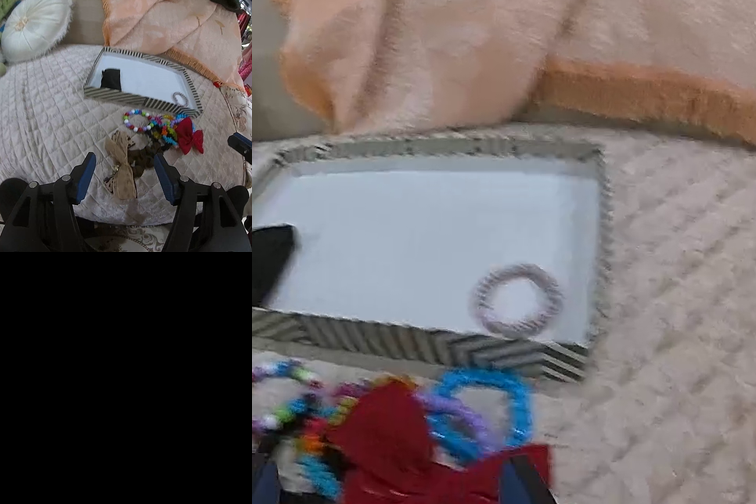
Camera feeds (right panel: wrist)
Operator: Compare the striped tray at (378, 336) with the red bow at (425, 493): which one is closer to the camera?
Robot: The red bow
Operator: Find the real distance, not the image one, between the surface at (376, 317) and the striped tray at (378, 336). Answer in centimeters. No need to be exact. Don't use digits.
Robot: Five centimetres
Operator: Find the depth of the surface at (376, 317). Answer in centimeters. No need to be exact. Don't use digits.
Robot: Thirty-two centimetres
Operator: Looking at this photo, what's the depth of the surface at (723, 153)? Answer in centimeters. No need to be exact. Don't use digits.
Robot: Forty-seven centimetres
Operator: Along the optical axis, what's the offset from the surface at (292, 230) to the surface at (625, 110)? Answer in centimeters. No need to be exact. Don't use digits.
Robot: Ten centimetres
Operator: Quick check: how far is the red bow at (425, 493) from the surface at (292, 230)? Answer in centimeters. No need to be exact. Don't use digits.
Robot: Twenty-seven centimetres
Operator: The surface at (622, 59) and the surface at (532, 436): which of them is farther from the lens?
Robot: The surface at (622, 59)
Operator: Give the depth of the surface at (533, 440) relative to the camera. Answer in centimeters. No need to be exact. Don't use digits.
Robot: Twenty-four centimetres
